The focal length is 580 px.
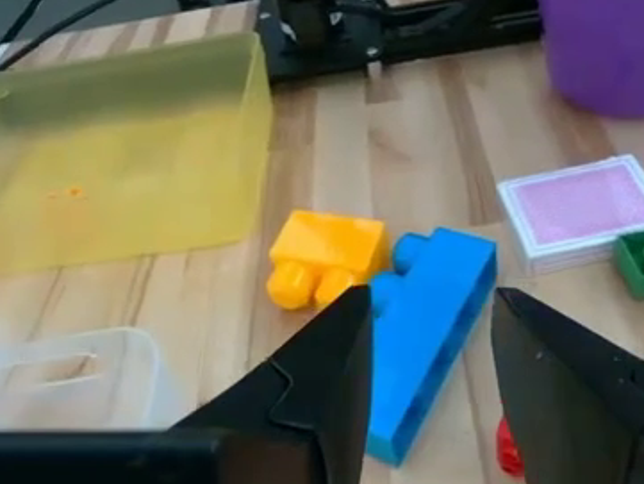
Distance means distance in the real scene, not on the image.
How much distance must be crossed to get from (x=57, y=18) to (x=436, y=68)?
308.1 centimetres

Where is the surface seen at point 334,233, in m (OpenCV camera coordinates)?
(0.009, -0.006, 0.358)

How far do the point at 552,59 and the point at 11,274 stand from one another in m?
0.430

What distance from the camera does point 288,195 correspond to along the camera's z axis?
1.432 feet

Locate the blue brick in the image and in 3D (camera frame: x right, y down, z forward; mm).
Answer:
(427, 338), at (54, 49, 293)

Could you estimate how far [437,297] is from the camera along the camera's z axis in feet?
1.004

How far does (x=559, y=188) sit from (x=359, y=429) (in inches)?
12.14

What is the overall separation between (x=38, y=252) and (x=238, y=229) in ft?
0.464

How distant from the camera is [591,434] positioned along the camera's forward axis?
6.5 centimetres

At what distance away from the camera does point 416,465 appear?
0.927 feet

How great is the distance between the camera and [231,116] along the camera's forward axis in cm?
52.0

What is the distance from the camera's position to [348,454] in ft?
0.260

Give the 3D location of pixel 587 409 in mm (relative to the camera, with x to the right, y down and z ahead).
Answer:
(31, 20, 65)

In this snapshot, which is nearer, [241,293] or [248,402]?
[248,402]

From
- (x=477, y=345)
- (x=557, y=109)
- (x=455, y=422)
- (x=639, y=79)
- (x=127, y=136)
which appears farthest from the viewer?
(x=127, y=136)

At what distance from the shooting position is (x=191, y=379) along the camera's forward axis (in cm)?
34.7

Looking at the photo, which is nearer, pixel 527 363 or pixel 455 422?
pixel 527 363

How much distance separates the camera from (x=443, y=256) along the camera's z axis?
32.3 centimetres
